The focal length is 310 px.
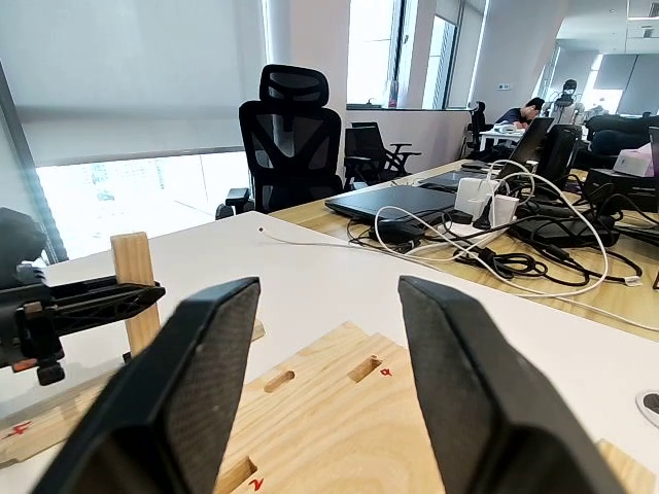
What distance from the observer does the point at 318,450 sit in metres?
0.212

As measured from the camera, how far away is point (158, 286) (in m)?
0.265

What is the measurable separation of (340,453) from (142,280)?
0.655 ft

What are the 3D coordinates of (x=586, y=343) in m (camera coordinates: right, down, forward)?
(0.294, 0.089, 0.357)

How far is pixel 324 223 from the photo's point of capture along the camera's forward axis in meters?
0.713

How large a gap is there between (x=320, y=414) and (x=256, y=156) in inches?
55.71

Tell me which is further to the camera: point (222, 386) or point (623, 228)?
point (623, 228)

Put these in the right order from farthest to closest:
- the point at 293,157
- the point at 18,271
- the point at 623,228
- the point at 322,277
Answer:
the point at 293,157
the point at 623,228
the point at 322,277
the point at 18,271

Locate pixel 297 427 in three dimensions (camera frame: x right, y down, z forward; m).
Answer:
(-0.023, 0.118, 0.227)

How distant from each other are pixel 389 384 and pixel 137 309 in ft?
0.706

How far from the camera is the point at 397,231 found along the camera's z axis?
60.5cm

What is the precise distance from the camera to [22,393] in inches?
10.85

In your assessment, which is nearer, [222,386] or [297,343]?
[222,386]

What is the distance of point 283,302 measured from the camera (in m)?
0.415

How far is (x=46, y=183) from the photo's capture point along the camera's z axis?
120.2 centimetres

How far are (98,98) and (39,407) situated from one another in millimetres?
1407

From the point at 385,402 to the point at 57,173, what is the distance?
5.073 feet

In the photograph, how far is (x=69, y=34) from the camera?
43.48 inches

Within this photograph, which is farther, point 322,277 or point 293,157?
point 293,157

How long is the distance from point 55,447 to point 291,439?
183mm

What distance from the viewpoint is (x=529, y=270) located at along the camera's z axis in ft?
1.675

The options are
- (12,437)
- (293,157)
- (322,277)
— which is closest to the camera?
(12,437)

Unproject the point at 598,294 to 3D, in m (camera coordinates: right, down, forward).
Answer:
(0.405, 0.044, 0.469)
